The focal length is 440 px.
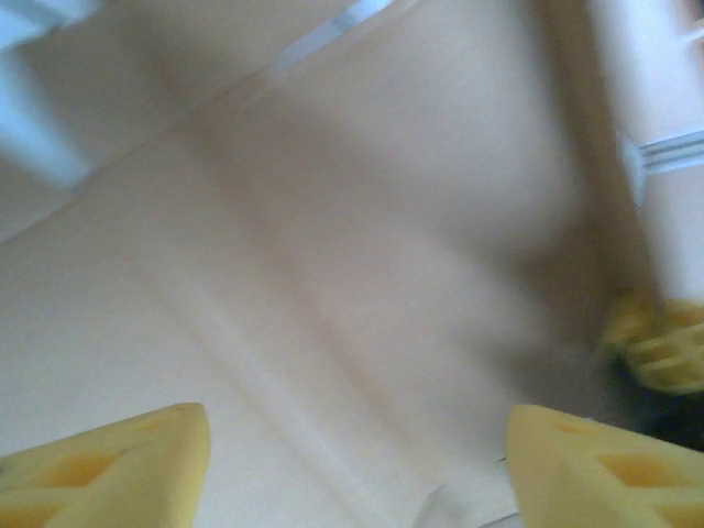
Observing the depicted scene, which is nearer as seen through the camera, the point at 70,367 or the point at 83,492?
the point at 83,492

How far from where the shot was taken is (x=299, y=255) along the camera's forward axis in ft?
0.80

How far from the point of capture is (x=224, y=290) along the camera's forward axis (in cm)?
21.4

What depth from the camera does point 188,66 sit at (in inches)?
8.30

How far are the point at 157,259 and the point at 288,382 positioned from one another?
0.09 metres

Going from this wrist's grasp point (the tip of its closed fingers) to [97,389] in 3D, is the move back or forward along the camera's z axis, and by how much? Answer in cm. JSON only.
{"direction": "forward", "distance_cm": 8.0}

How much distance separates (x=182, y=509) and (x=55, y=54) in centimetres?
18.3

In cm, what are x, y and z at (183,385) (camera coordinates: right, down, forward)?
(-7.6, 5.4, 19.6)

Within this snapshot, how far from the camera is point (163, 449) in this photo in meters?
0.07

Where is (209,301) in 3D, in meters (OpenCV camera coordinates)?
(-0.067, 0.017, 0.208)

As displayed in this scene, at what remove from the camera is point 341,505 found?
9.78 inches

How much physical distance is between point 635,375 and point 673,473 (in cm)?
15.3

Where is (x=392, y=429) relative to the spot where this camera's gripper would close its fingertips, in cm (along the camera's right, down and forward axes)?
(2.6, 7.1, 18.6)

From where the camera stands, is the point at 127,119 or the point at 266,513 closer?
the point at 127,119

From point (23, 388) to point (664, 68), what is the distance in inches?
30.19

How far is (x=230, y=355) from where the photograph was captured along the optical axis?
0.698 feet

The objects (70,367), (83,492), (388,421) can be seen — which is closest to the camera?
(83,492)

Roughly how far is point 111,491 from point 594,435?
0.257ft

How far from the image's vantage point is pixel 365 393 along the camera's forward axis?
26.8 cm

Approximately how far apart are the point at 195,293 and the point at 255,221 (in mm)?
49

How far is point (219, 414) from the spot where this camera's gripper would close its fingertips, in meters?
0.13

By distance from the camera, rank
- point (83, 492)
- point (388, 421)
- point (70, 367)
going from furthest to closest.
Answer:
1. point (388, 421)
2. point (70, 367)
3. point (83, 492)

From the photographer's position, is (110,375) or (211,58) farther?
(211,58)

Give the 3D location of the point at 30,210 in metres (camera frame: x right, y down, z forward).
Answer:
(-0.122, -0.021, 0.164)

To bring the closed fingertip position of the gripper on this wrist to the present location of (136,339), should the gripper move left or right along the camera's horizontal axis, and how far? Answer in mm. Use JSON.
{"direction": "left", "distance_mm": 93}

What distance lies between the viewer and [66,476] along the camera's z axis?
0.07m

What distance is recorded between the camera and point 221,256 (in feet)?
0.70
